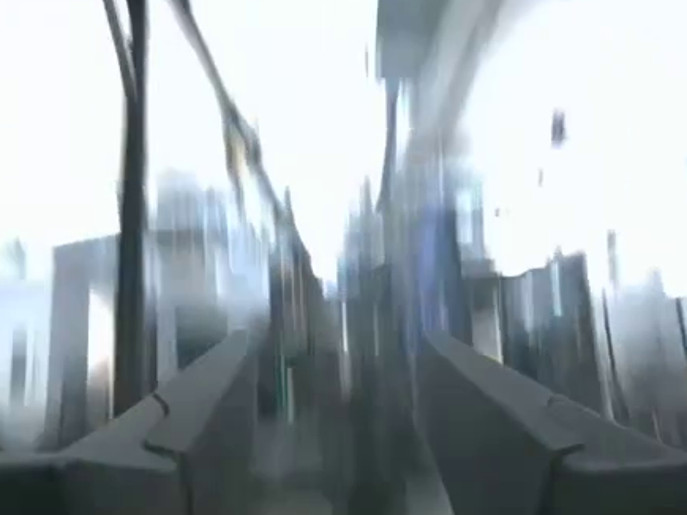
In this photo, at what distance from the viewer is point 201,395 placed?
7.1cm

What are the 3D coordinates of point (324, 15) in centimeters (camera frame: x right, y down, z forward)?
(-5.3, -64.6, 135.8)

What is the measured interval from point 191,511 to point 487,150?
1.567 m

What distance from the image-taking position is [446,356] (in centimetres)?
9.4

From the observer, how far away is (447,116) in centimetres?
148.4

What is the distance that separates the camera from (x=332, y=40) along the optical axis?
54.39 inches

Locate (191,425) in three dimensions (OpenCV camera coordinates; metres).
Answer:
(-0.019, 0.021, 0.062)

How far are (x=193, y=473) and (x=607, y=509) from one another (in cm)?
4.5

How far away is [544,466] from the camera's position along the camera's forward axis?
0.214 ft

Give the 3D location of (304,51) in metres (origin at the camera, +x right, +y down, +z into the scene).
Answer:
(-0.111, -0.563, 1.386)

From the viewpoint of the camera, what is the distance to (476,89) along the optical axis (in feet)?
4.772

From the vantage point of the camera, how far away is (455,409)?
0.089m

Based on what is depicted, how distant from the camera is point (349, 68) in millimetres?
1411

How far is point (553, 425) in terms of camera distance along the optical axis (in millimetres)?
68
